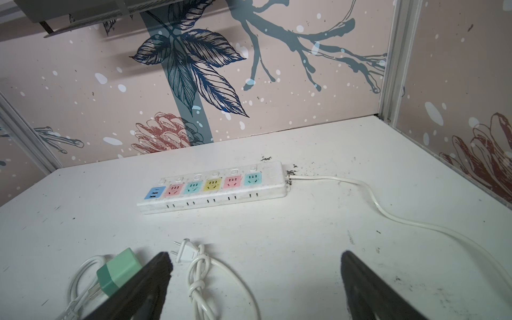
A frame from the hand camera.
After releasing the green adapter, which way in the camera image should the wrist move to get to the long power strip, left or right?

right

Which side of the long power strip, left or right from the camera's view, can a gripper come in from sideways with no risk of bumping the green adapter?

right

